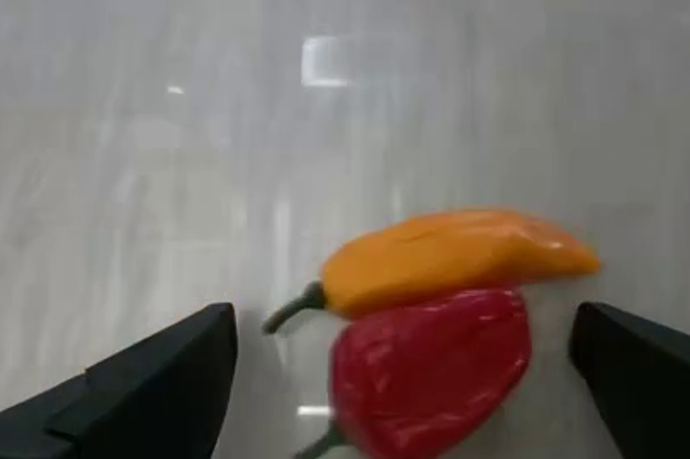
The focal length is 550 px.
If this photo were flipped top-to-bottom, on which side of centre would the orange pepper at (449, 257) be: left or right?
right
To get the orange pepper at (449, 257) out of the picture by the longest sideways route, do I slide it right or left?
left
